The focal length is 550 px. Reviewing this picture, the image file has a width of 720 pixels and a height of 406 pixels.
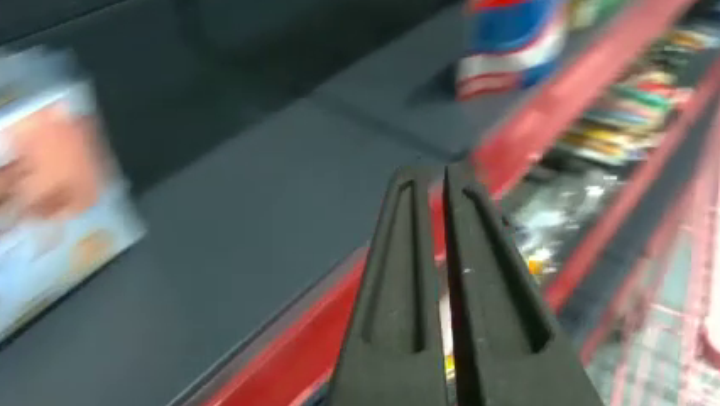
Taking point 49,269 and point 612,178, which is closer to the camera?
point 49,269

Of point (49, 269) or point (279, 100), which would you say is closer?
point (49, 269)

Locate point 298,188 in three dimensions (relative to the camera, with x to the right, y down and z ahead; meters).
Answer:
(-0.037, -0.009, 0.350)

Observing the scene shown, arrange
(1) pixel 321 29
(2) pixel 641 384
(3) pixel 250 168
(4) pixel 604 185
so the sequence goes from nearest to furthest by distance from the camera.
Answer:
(3) pixel 250 168 < (1) pixel 321 29 < (4) pixel 604 185 < (2) pixel 641 384

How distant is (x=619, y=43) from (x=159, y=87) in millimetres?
402

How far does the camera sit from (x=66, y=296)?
0.305m

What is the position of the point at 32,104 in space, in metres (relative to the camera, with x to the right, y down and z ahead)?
(-0.144, -0.044, 0.256)

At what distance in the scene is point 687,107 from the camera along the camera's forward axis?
104.0 centimetres

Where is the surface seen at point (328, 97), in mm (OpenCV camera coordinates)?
(-22, -80, 427)

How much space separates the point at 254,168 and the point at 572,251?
579 mm

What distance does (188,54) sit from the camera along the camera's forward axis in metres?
0.498

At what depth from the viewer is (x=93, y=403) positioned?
257 mm

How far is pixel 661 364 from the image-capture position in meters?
1.176

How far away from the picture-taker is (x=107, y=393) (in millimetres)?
260

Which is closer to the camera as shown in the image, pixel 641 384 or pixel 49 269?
pixel 49 269

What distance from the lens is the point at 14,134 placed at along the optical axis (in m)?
0.252

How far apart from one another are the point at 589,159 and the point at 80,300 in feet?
2.736

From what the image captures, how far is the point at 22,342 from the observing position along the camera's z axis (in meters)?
0.286

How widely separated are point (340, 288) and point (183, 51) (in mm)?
310

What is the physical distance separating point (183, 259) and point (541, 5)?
0.924ft

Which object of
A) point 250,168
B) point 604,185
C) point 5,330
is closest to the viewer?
point 5,330

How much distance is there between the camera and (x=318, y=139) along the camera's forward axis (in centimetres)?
38.8

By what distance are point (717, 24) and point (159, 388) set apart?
1.437 metres
